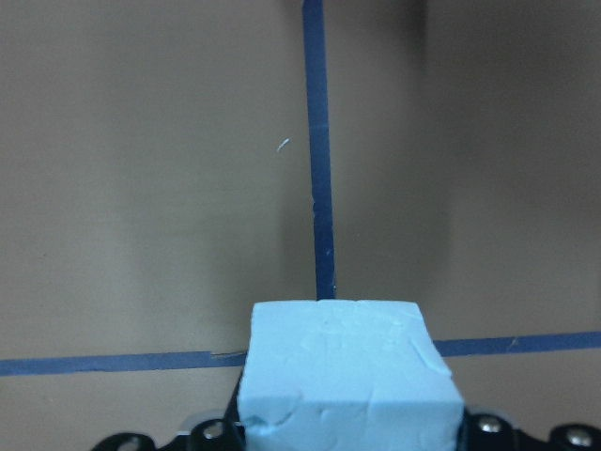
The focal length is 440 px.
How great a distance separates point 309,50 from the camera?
20.7cm

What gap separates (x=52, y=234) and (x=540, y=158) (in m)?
0.252

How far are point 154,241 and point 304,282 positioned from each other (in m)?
0.081

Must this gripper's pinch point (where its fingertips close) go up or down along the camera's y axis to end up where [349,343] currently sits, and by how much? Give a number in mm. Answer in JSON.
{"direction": "up", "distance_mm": 21}

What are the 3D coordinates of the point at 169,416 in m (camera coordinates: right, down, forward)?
(-0.076, 0.108, 0.248)

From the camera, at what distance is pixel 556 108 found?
21.2 centimetres

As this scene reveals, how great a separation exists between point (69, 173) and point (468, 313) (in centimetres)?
22.0

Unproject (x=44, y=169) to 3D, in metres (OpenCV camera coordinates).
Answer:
(-0.130, -0.029, 0.219)

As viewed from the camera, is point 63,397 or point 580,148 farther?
point 63,397

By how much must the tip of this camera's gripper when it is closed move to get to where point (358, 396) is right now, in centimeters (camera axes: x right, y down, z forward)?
(0.2, -1.3, -4.5)

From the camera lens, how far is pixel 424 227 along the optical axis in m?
0.225

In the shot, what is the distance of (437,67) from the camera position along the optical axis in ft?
0.684

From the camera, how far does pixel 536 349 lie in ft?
0.782

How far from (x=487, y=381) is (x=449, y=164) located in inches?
4.86

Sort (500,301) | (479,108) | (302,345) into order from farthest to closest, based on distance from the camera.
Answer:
(500,301) > (479,108) > (302,345)

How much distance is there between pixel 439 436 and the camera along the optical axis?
0.107 metres

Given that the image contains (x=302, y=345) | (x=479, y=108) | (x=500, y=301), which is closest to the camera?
(x=302, y=345)

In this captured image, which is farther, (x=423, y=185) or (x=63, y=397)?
(x=63, y=397)

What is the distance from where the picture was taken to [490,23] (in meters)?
0.204

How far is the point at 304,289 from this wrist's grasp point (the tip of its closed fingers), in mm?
77

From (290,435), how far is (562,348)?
0.637 ft

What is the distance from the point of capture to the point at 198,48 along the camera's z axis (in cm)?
20.7

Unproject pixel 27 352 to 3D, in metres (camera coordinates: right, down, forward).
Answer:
(-0.152, 0.070, 0.240)

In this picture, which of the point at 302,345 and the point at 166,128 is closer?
the point at 302,345

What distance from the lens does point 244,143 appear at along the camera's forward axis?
217 mm

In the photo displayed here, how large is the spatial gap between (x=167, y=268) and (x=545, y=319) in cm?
20.4

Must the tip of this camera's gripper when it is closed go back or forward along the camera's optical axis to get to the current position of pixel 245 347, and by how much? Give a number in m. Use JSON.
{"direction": "forward", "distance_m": 0.079}
